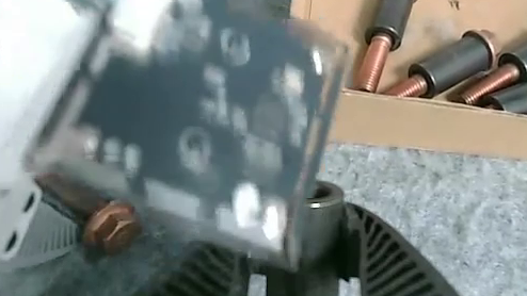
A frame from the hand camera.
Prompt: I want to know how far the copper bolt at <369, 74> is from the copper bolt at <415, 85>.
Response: ~21 millimetres.

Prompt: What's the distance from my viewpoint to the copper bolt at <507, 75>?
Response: ~220 millimetres.

